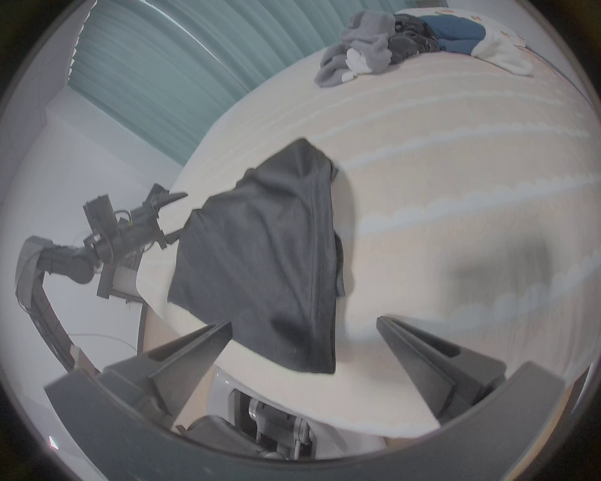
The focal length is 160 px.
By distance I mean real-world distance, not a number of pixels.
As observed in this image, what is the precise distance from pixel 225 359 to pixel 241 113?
2.849ft

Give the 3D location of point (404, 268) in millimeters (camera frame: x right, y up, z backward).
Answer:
(69, -18, -96)

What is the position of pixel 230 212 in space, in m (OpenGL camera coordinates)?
(-0.095, 0.038, -0.208)

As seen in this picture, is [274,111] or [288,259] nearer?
[288,259]

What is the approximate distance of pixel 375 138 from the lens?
5.86 inches

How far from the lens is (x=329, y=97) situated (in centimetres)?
23.5

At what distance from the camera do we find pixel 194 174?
567mm

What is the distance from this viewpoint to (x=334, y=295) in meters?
0.11

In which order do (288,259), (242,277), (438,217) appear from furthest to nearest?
(242,277)
(288,259)
(438,217)

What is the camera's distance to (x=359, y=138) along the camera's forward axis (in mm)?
161

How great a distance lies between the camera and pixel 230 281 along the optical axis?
16.9cm

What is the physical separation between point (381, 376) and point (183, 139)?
103.34 inches

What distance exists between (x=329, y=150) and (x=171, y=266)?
41.7cm

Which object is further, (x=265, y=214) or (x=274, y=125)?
(x=274, y=125)

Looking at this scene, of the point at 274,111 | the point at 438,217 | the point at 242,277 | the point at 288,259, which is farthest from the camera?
the point at 274,111

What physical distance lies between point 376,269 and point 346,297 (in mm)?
29

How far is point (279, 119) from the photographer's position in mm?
303

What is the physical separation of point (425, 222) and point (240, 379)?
219mm

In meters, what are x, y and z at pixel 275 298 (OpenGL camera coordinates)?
(-0.021, -0.049, -0.133)

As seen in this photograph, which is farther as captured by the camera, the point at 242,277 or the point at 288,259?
the point at 242,277

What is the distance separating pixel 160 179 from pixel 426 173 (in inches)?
110.19

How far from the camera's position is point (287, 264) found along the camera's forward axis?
13.8cm

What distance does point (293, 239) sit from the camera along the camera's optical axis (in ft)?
0.47
